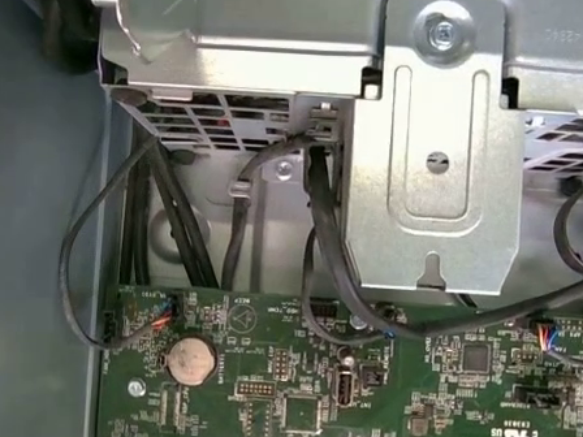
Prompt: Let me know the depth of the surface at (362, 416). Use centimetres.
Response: 21.9 centimetres

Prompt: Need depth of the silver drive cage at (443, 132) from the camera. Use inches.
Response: 5.7 inches

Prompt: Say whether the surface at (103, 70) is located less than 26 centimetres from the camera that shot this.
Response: Yes

